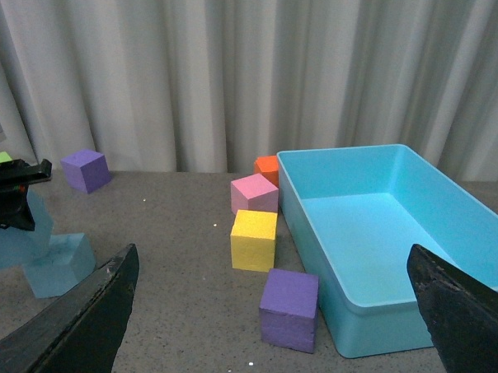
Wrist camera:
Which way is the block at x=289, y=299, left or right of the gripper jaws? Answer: right
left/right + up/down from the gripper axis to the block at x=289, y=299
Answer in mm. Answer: right by 45, then down by 216
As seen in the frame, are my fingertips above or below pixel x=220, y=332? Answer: above
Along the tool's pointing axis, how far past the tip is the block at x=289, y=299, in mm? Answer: 162
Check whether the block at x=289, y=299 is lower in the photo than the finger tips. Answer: yes
